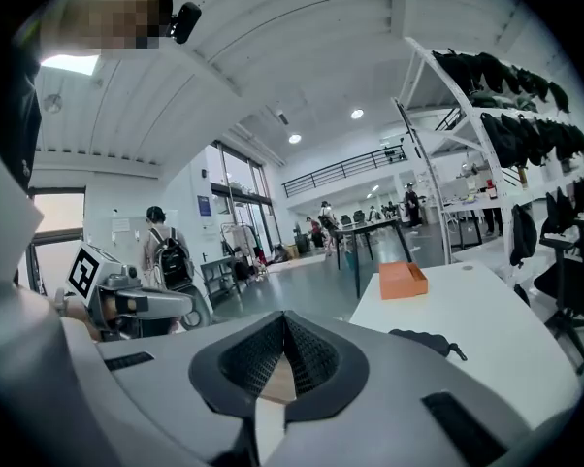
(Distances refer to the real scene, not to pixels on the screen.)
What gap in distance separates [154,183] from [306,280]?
3276mm

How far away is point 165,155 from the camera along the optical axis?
1.75 meters

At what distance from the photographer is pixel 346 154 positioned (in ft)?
19.23

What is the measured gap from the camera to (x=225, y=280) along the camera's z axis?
284.1cm

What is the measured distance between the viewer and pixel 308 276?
2844 millimetres

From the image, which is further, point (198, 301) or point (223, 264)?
point (223, 264)

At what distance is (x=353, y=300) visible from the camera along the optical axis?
146.1 cm

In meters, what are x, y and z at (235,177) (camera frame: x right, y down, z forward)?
(-1.939, -1.948, 4.685)

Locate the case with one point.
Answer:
(422, 340)

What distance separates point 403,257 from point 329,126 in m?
5.86

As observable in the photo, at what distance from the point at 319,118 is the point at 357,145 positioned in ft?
6.69

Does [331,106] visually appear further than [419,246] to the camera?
Yes

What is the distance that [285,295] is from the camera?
7.123 ft

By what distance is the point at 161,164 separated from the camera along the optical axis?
1.87m

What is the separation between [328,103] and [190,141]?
5162 mm

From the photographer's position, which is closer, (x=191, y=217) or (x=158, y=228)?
(x=158, y=228)

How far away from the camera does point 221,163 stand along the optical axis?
420.3 centimetres

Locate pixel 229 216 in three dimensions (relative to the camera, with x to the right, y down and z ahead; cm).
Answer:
(-179.1, -48.0, 399.4)
